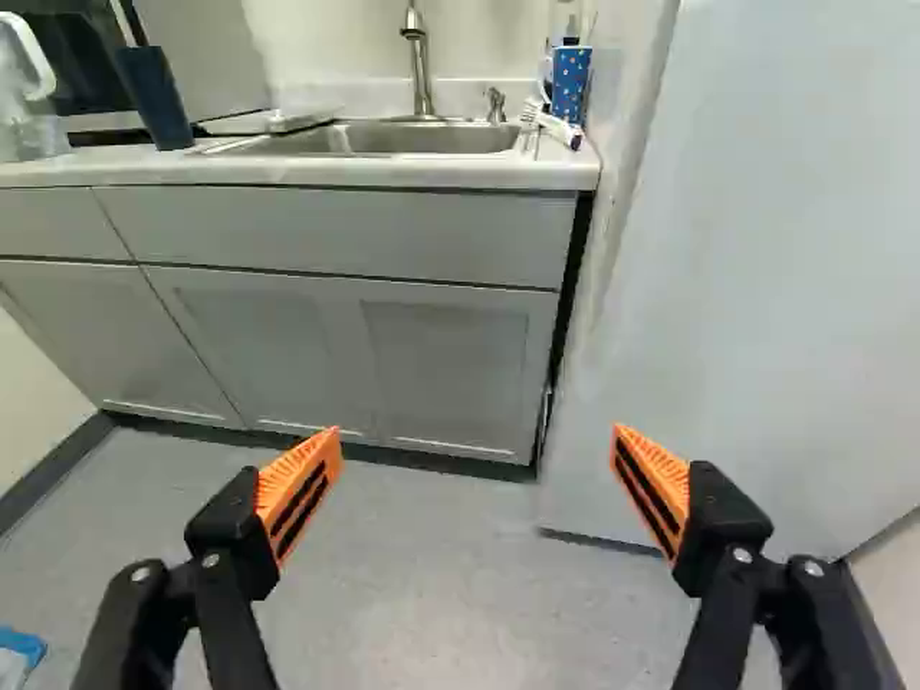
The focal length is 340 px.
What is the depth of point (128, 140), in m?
0.76
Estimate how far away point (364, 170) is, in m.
0.53
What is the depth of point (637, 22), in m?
0.34
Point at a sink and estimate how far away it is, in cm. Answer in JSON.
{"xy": [384, 140], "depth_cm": 89.9}
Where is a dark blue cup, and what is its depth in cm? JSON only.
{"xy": [155, 98], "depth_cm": 60.1}
